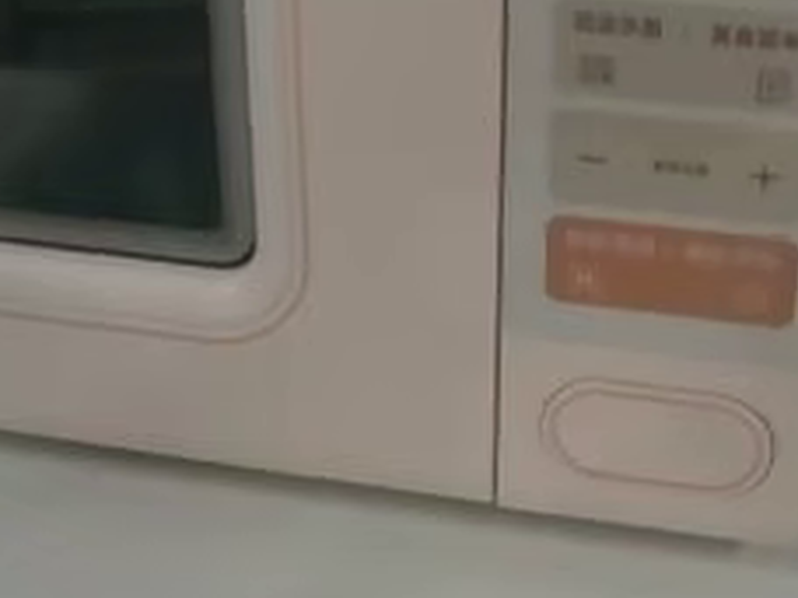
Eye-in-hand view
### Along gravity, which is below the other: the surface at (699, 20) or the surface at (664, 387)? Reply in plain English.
The surface at (664, 387) is lower.

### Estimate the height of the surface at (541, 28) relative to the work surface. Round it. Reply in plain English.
Its height is 0.15 m.

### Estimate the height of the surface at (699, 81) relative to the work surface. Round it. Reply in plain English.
It's 0.14 m up.

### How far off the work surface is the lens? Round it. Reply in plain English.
It's 0.24 m up.

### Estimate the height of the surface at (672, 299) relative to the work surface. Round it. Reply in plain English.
Its height is 0.08 m.

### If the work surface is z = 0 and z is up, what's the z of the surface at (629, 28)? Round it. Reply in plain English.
It's 0.15 m up.

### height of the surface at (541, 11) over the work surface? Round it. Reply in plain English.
It's 0.15 m up.

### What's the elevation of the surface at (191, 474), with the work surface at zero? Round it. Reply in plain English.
It's 0.00 m up.

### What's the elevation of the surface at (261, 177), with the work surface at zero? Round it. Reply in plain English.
It's 0.10 m up.

